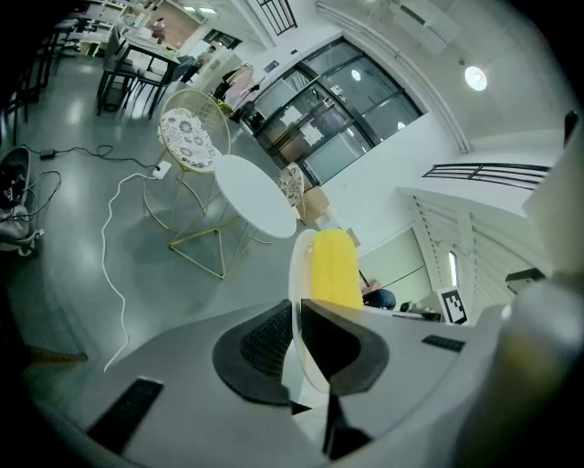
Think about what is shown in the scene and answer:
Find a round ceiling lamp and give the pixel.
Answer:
(475, 77)

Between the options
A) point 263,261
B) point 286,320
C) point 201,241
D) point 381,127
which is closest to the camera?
point 286,320

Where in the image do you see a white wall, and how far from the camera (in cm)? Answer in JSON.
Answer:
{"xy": [402, 174], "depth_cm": 290.4}

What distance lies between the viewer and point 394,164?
2883 millimetres

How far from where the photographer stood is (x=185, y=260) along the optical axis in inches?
29.45

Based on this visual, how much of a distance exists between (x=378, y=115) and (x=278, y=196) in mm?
4303

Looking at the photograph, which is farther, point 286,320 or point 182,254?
point 182,254

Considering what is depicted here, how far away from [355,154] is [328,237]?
4177mm

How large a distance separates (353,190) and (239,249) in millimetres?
3264

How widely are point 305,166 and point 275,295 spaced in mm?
3580

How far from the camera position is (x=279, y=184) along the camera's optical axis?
1.298 meters

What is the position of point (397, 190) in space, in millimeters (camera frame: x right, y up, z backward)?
(2752, 1112, -3097)

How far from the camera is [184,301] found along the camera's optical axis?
0.622 metres

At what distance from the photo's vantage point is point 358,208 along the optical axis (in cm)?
351.4

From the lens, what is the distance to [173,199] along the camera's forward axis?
85.9 centimetres

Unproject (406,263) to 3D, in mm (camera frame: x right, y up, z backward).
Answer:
(3644, -1021, -3695)

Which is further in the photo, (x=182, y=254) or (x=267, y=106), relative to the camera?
(x=267, y=106)

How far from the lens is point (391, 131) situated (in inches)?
110.39

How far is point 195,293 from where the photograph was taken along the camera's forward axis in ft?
2.284
